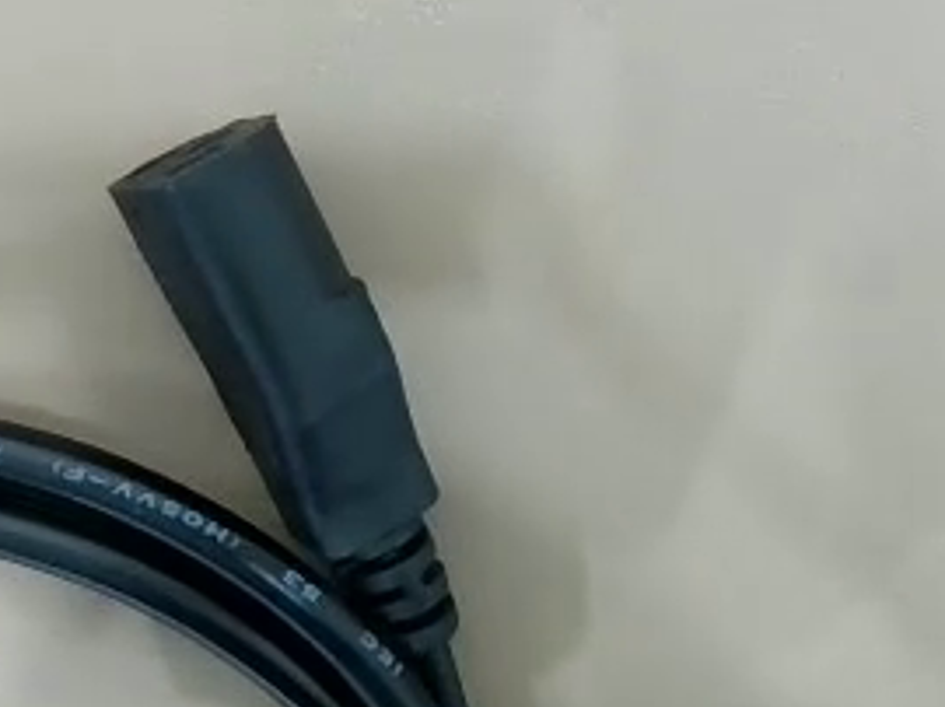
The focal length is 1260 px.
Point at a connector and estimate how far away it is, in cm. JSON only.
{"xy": [229, 229], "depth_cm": 11.4}
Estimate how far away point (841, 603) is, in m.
0.156
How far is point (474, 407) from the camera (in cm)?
14.3
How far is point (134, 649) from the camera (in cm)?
15.0
